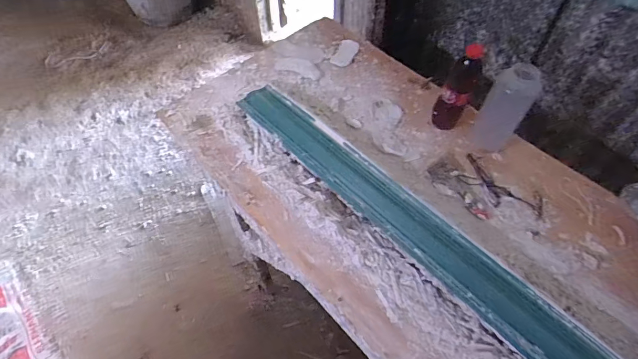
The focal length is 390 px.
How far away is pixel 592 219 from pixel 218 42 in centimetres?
213.0

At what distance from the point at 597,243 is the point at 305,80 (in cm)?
74.1

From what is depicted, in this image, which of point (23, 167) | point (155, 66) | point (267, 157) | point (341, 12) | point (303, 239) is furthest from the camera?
point (155, 66)

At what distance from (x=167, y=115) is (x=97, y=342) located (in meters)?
1.01

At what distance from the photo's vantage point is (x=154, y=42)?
7.763 feet

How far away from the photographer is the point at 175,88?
217.1 centimetres

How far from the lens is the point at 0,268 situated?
5.271 feet

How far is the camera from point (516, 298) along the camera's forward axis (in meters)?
0.71

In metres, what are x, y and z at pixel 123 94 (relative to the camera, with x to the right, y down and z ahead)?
(-1.129, -0.493, 2.162)

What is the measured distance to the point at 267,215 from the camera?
822 millimetres

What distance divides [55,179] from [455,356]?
6.458 ft

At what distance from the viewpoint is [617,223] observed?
0.83 metres

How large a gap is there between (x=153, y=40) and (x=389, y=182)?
7.081ft

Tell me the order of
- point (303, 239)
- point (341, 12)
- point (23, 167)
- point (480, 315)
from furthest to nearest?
point (23, 167) → point (341, 12) → point (303, 239) → point (480, 315)

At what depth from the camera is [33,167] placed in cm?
190.2

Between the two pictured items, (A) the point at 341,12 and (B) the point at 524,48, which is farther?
(A) the point at 341,12

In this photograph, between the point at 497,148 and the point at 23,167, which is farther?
the point at 23,167

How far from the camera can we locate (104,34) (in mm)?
2422

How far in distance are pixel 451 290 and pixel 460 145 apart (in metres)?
0.38

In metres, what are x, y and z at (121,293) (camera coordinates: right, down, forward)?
(-0.801, 0.460, 1.544)

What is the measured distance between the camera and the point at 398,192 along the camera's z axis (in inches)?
31.47

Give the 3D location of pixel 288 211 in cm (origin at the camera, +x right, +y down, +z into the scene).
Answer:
(-6.7, 6.7, 82.3)
